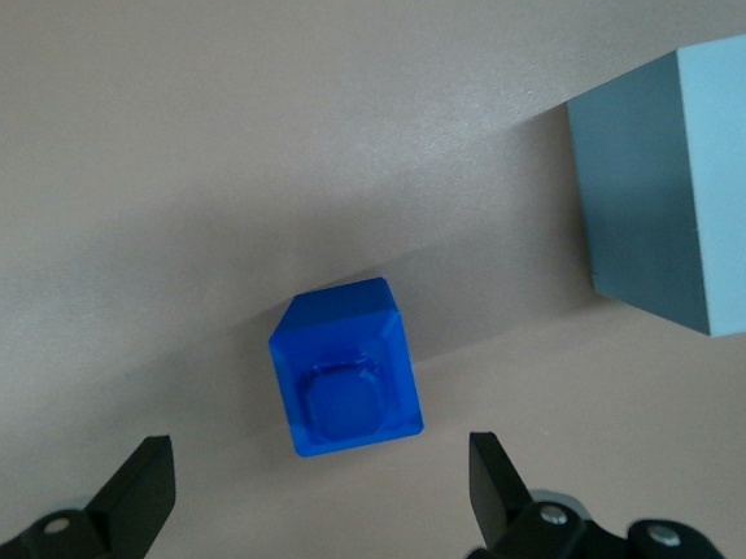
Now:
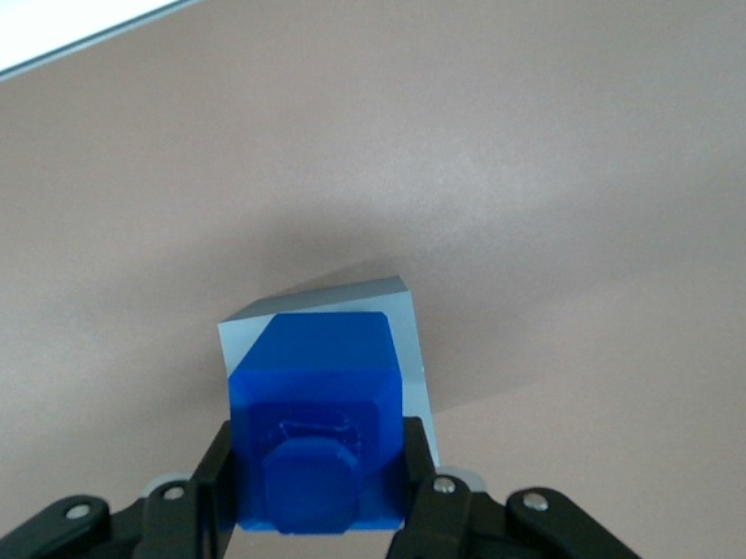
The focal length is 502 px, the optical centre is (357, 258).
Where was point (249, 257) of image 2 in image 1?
[558, 47]
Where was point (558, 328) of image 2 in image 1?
out of view
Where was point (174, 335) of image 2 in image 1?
[452, 160]
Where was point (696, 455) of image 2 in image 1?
out of view
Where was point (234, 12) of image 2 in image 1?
out of view
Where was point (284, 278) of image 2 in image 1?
[605, 76]
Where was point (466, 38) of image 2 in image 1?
out of view
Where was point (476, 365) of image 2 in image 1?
out of view
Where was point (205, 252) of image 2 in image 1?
[497, 41]
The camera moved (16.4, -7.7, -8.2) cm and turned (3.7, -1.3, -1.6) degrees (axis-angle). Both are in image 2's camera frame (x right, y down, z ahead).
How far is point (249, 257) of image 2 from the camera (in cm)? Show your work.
Same point in image 1: (558, 47)
Lens distortion: small
Corrected for the turn = (558, 47) rotated by (-3.7, 1.3, 1.6) degrees = (572, 88)
Shift in x = 572 − 249 = 323 px
Pixels from centre = 572 − 357 = 215 px
Depth = (focal length × move right − pixels from centre × move ahead) ÷ shift = (502 × 16.4 − 215 × (-8.2)) ÷ 323 = (8232.8 − (-1763)) ÷ 323 = 9995.8 ÷ 323 = 30.9 cm
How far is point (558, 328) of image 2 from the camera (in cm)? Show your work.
Same point in image 1: out of view, so can't triangulate
Depth ≈ 30.5 cm
